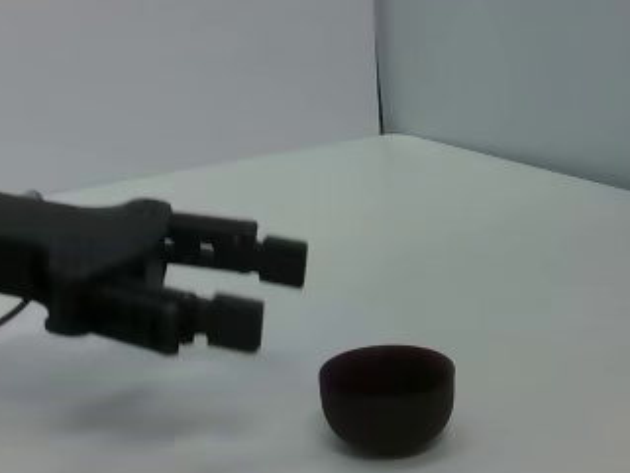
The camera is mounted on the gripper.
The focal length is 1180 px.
(1) Tell me if pixel [595, 344] is beyond 31 centimeters from the camera. Yes or no?
Solution: Yes
(2) What's the distance from my viewpoint to pixel [621, 195]?
Solution: Around 76.7 centimeters
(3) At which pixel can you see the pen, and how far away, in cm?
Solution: This photo doesn't show any pen.
